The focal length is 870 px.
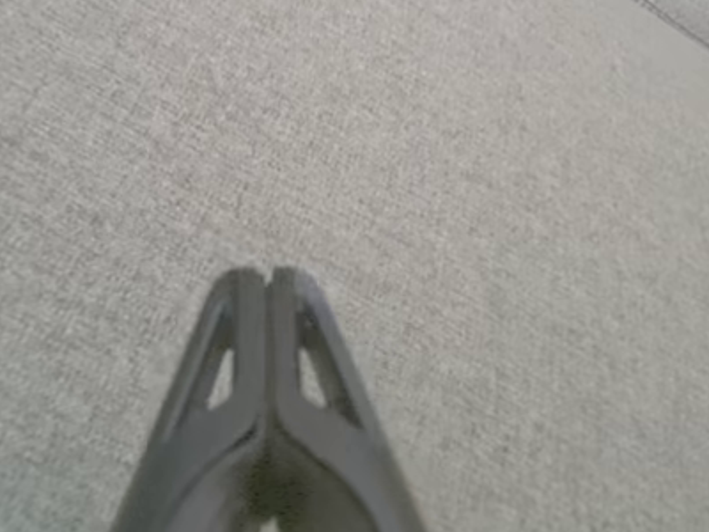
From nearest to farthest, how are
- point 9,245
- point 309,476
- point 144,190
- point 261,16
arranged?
point 309,476 → point 9,245 → point 144,190 → point 261,16

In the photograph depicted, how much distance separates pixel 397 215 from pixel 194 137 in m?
0.051

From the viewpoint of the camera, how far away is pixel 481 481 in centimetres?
17.2

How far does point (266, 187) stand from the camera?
0.607ft

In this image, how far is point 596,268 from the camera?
23.2 centimetres

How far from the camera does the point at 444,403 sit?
17.8 cm

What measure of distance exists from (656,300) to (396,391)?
96mm

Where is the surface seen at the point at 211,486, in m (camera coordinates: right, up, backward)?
(-0.012, -0.019, -0.074)

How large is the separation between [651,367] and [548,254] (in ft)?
0.119

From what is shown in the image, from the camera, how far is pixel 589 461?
19.0cm

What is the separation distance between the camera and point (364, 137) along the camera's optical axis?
21.3cm

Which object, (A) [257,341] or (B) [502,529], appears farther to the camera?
(B) [502,529]

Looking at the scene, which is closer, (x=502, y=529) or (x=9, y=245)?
(x=9, y=245)

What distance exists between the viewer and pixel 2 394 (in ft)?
0.430

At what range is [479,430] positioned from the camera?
0.587ft

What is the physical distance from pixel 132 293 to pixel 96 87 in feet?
0.163

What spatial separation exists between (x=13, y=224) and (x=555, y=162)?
0.526 ft

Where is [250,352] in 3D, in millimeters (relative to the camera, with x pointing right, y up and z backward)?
(-11, -9, -89)

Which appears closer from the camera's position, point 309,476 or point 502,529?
point 309,476

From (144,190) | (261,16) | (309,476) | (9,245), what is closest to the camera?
(309,476)

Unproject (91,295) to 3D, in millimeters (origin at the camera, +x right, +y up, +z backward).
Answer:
(-46, -5, -148)

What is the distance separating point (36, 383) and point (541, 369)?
4.38 inches

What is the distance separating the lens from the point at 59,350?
0.140 metres
